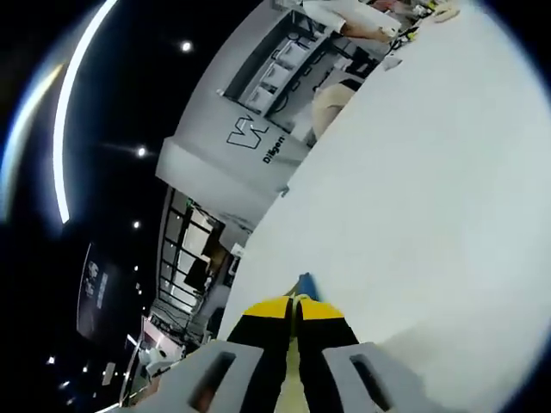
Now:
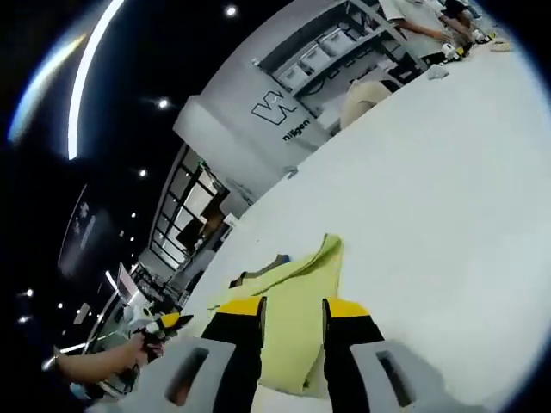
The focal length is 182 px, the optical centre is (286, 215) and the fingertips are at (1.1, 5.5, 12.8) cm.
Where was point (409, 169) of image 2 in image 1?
[390, 163]
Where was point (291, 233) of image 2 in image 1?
[299, 250]
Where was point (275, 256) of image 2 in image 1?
[298, 277]
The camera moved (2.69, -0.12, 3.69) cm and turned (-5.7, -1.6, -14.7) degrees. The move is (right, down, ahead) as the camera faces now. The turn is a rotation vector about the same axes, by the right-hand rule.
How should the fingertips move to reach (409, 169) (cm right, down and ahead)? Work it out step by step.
Same point in image 1: (390, 163)
Lens distortion: too large to triangulate
Depth by eye ≈ 21.6 cm
Right of the camera ≈ 17.9 cm
Down from the camera ≈ -6.7 cm
From the fingertips = (right, down, depth) - fingertips = (17.9, -6.7, 21.6) - (1.1, 5.5, 12.8) = (16.8, -12.2, 8.8) cm
Between the fingers? no
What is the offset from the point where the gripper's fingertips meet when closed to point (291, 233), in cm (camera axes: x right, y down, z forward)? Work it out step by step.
Same point in image 1: (299, 250)
Lens distortion: small
Corrected for the turn = (299, 250) rotated by (5.7, 1.6, 14.7) degrees = (297, 235)
Shift in x = 297 - 291 = 6 px, too small to triangulate
Depth by eye ≈ 38.3 cm
Right of the camera = (x - centre x) × depth / focal length = (291 - 286) × 38.3 / 182 = 1.1 cm
Down from the camera = (y - centre y) × depth / focal length = (233 - 215) × 38.3 / 182 = 3.8 cm
From the fingertips = (right, down, depth) - fingertips = (1.1, 3.8, 38.3) - (1.1, 5.5, 12.8) = (0.0, -1.7, 25.5) cm
Between the fingers? no
